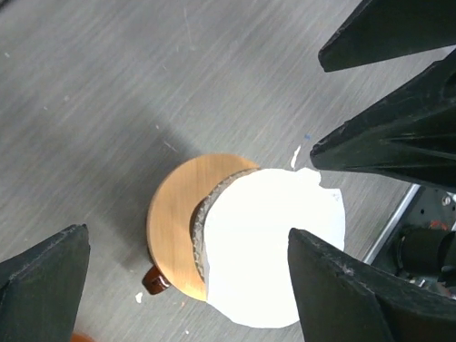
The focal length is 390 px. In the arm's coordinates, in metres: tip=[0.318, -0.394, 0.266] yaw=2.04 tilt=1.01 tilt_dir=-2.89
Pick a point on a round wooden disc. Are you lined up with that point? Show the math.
Round wooden disc: at (189, 183)
Where the gripper would land if it went straight down: (106, 228)
Offset right in the picture ≈ 0.051 m
Offset up in the picture ≈ 0.036 m
Picture right, in the arm's axes = (cos(yaw), sin(yaw)) = (cos(2.04), sin(2.04)) = (-0.452, 0.892)
Picture up, in the arm's axes = (-sin(yaw), cos(yaw)) = (-0.892, -0.452)
Move = offset right * picture right + offset up * picture up = 0.051 * (-0.452, 0.892) + 0.036 * (-0.892, -0.452) = (-0.055, 0.029) m
Target = tip + move = (0.318, -0.394) + (-0.055, 0.029) = (0.263, -0.365) m
Distance to move = sqrt((-0.055)^2 + 0.029^2) = 0.062 m
Lined up (within 0.02 m)? 0.062 >= 0.02, so no
